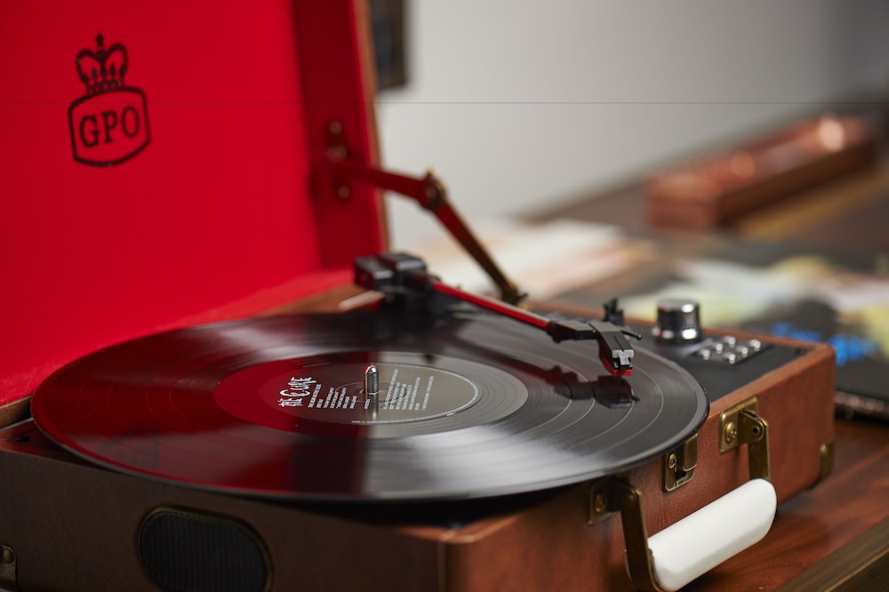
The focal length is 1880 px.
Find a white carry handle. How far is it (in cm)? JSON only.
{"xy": [712, 534], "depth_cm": 81.2}
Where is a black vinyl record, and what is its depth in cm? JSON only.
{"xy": [357, 438], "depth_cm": 76.6}
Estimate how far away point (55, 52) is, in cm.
92.3
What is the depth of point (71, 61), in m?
0.934
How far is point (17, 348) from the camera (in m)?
0.902
